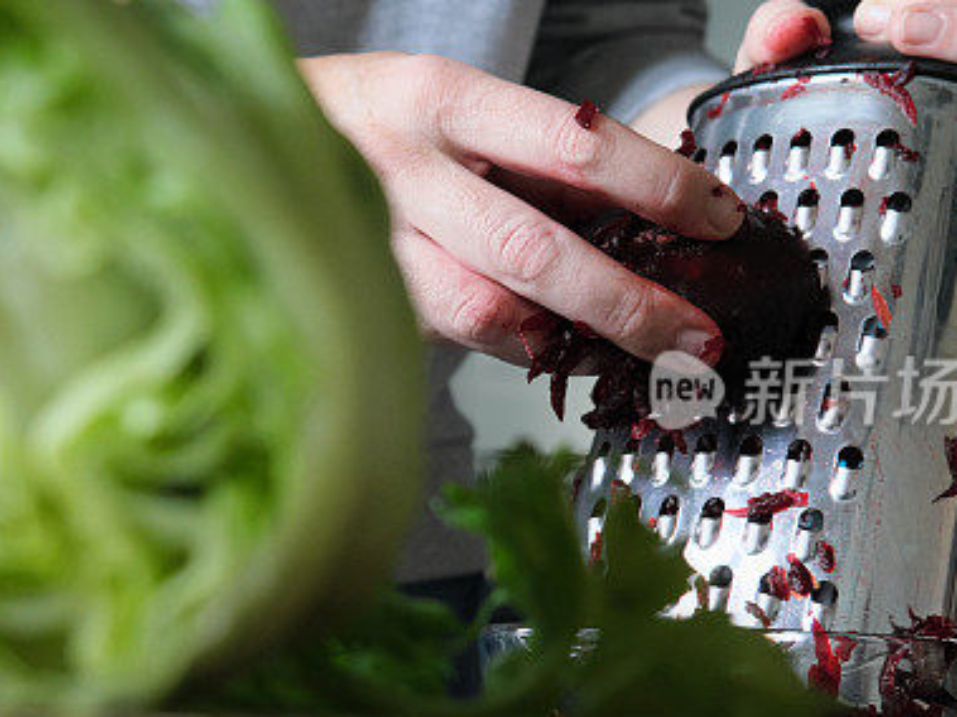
Q1. Tell me how far into the scene the metal box grater sits, measured from the camera.
A1. It's roughly 68.1 cm from the lens.

Q2. the depth at the grated beetroot at column 705, row 278?
A2. 67.0 cm, roughly.

Q3. Which is nearer to the camera, would you say: the spot at pixel column 849, row 208 or the spot at pixel column 647, row 36?
A3. It looks like the spot at pixel column 849, row 208 is nearer.

